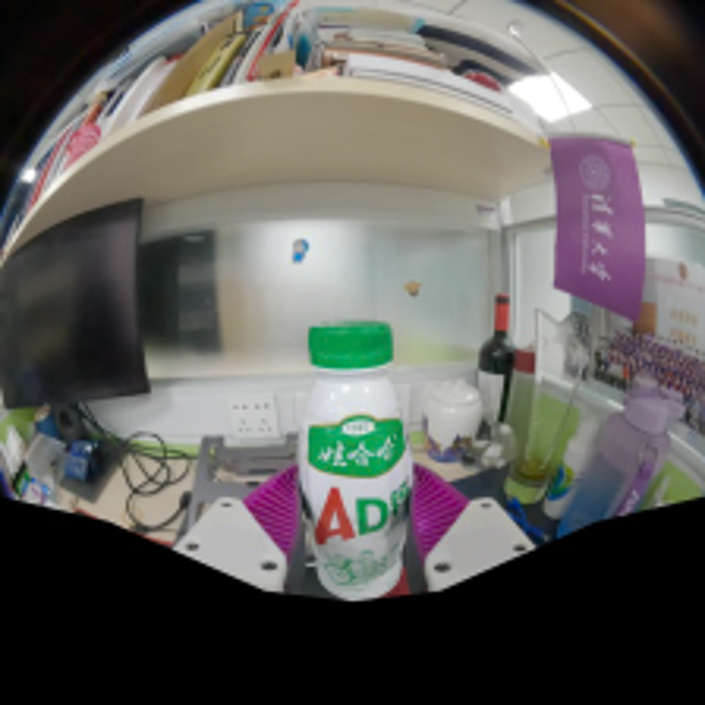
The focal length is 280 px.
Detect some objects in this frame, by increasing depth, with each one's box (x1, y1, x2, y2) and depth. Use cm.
black cable: [79, 403, 195, 532]; 34.6 cm
white ceramic jar: [422, 378, 482, 463]; 38.5 cm
dark wine bottle: [478, 293, 513, 422]; 42.7 cm
white power socket: [230, 393, 280, 441]; 42.8 cm

